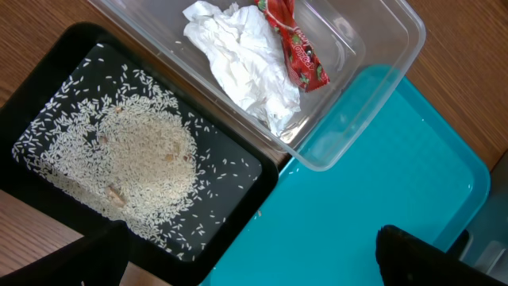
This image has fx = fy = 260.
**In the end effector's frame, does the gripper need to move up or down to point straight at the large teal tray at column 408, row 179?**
down

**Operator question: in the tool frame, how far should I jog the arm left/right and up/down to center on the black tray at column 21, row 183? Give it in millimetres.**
left: 260 millimetres, then down: 93 millimetres

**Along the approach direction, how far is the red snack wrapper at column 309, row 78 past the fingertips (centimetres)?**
22.0 centimetres

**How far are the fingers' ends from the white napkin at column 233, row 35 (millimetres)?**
246 millimetres

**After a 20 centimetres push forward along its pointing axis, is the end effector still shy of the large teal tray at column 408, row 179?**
yes

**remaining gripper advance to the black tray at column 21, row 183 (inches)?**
6.5 inches

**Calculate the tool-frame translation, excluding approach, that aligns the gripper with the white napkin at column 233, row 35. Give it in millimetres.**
left: 24 millimetres, then up: 54 millimetres

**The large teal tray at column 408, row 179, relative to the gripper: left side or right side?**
right

